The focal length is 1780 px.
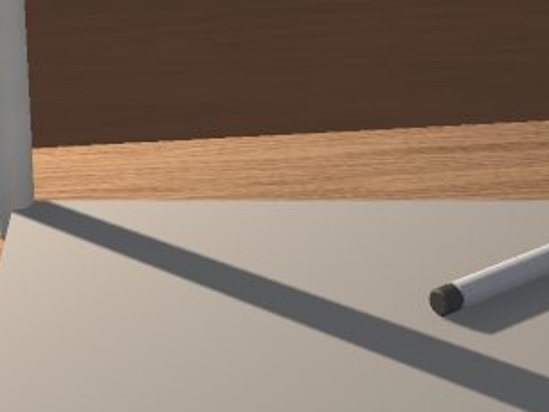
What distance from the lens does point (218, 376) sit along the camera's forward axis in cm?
64.8

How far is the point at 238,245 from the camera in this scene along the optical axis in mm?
739

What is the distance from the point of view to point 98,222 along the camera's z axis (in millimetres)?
757

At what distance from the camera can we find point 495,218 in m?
0.76

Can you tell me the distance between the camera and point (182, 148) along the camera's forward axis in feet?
2.83

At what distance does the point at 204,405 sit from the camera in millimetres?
630

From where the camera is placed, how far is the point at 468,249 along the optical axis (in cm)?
73.9
